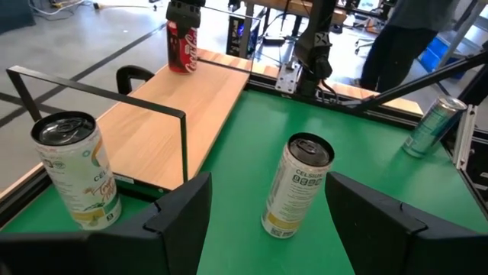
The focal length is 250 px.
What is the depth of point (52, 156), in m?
0.234
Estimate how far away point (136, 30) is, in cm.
303.4
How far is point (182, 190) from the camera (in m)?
0.085
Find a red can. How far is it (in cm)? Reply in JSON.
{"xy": [181, 34], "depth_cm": 52.5}
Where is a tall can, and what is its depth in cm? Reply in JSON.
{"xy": [443, 114], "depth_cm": 51.4}
